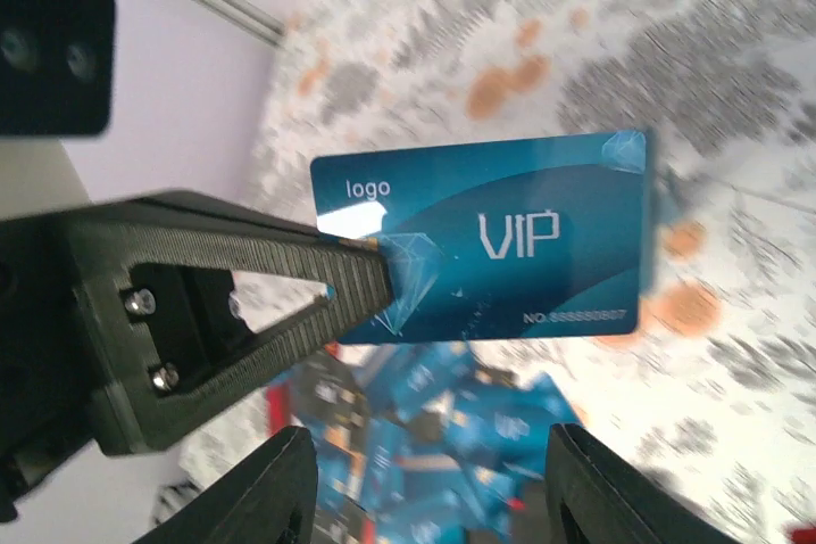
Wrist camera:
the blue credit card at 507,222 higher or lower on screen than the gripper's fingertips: higher
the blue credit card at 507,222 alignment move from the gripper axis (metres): right 0.017, up 0.030
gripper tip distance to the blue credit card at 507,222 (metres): 0.060
